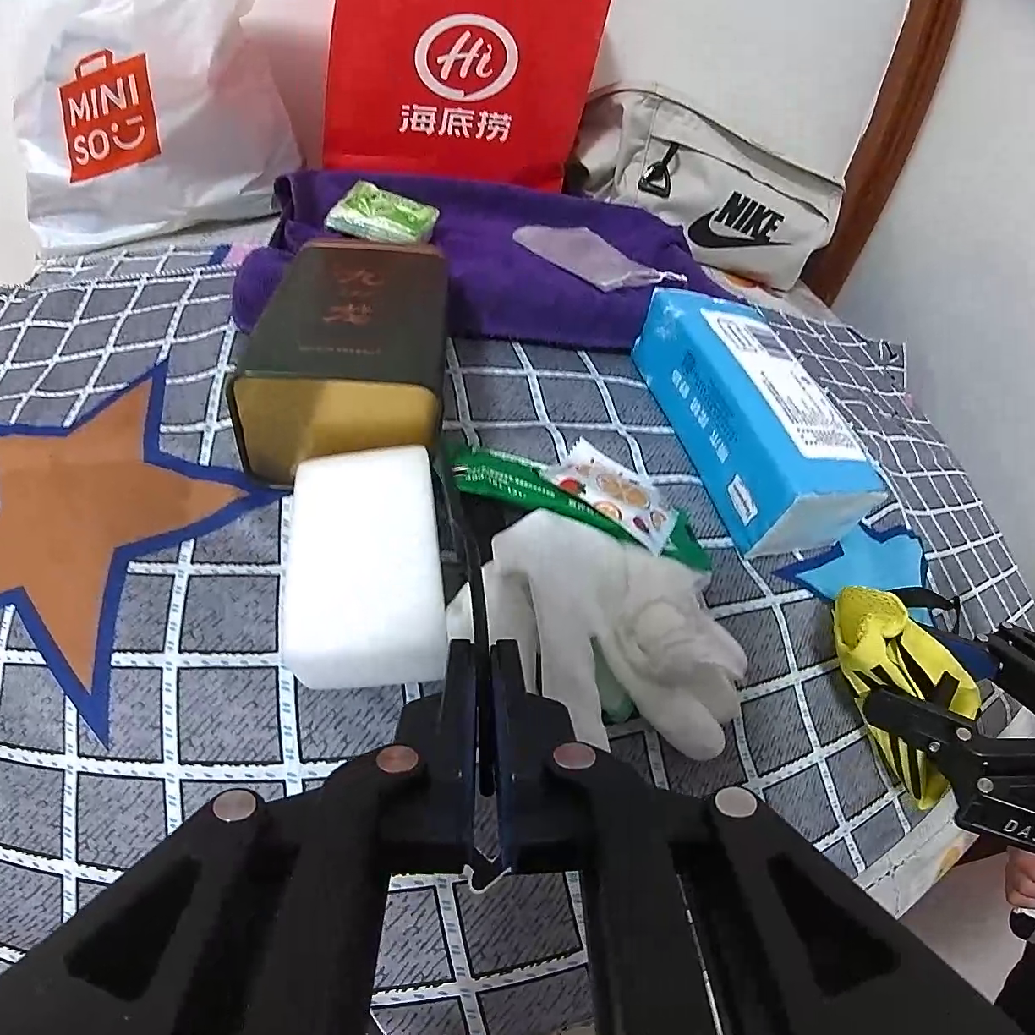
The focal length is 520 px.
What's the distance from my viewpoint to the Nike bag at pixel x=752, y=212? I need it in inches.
16.6 in.

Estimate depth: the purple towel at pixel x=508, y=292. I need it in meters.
0.278 m.

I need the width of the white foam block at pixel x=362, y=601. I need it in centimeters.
5.0 cm.

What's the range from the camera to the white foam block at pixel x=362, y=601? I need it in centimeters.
15.3 cm.

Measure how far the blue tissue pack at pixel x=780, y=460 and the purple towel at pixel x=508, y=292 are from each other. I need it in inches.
6.8 in.

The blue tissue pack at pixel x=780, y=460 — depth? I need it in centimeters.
20.4 cm.

